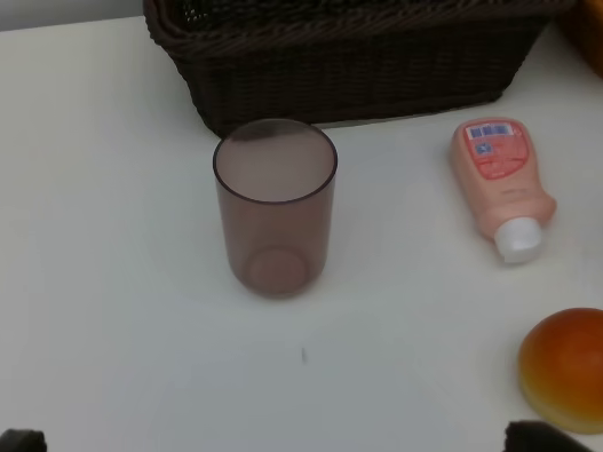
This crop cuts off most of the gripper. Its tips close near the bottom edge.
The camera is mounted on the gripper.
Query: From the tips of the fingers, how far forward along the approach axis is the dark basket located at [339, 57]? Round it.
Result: Around 39 cm.
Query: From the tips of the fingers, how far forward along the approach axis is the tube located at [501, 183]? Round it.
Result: Around 33 cm.
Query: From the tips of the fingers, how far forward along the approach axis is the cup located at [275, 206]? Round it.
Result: Around 24 cm.
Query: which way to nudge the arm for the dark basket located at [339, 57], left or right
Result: Right.
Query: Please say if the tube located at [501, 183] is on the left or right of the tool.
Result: Right.
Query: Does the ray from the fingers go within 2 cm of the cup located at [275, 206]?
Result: Nope.
